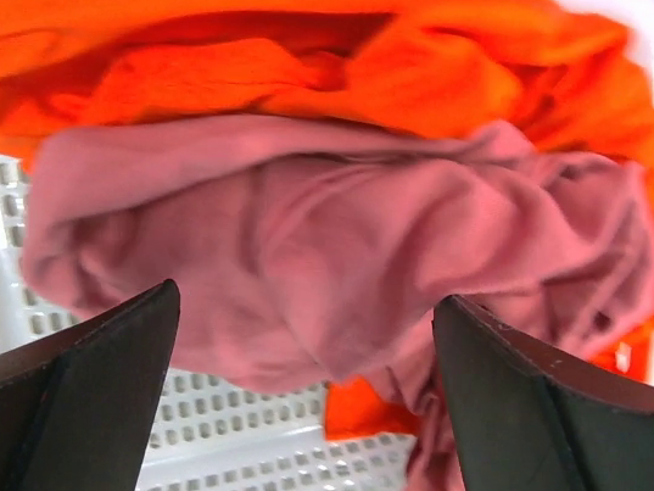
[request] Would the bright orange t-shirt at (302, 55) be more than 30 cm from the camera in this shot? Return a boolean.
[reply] false
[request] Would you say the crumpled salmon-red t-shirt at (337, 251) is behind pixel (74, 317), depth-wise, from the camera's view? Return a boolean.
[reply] false
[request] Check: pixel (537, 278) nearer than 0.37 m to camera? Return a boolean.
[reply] true
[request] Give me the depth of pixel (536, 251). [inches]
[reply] 6.1 in or so.
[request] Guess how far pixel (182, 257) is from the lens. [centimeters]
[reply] The depth is 14.8 cm.
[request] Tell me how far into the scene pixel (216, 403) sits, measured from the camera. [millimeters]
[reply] Roughly 277 mm.
